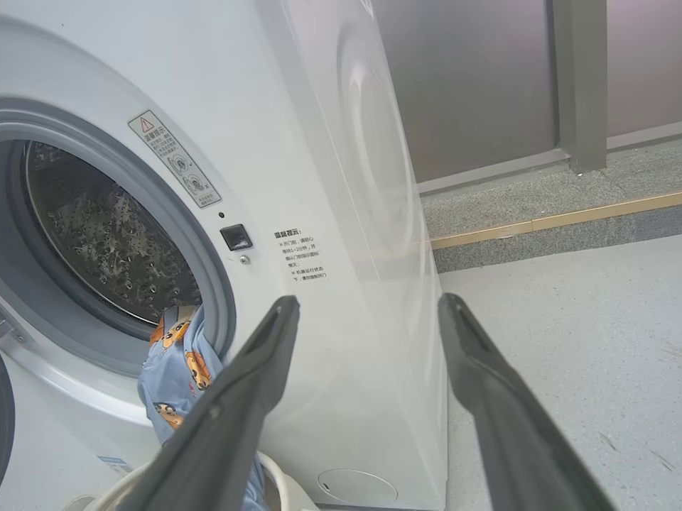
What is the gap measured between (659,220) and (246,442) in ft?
3.691

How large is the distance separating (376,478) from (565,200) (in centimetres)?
88.0

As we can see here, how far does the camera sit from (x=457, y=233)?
990 mm

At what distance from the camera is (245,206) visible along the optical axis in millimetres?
291

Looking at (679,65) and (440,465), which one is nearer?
(440,465)

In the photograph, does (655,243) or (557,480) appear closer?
(557,480)

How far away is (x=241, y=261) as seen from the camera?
0.344 metres

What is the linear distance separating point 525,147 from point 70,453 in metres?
1.398

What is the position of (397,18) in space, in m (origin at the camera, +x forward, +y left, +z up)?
(1.017, -0.165, 0.704)

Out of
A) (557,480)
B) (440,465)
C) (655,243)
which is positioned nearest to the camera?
(557,480)

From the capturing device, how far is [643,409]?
0.522 m

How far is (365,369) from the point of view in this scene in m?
0.357

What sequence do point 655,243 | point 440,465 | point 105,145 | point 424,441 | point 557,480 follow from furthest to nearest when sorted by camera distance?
1. point 655,243
2. point 440,465
3. point 424,441
4. point 105,145
5. point 557,480

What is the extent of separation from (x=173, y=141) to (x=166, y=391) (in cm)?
30.8

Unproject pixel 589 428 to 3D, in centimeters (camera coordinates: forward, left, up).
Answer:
(53.1, -40.1, -28.1)

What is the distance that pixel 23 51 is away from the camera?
0.281m

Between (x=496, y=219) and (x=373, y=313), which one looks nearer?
(x=373, y=313)

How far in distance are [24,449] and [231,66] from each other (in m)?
0.686

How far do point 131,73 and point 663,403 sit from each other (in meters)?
0.811

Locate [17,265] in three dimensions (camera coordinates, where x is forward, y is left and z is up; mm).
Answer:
(469, 416, -12)

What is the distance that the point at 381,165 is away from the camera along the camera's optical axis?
0.439 m

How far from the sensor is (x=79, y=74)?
0.282m

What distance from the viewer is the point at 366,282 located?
0.325 meters
